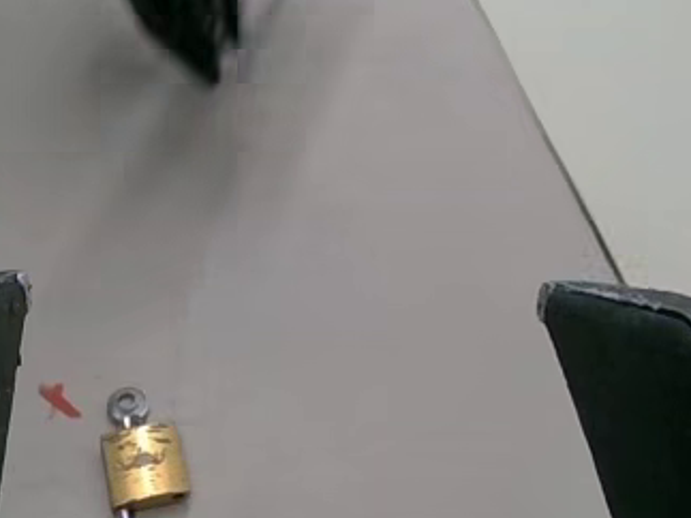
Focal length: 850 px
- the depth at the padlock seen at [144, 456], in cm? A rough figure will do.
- About 25 centimetres.
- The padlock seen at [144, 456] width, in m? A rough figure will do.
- About 0.02 metres.
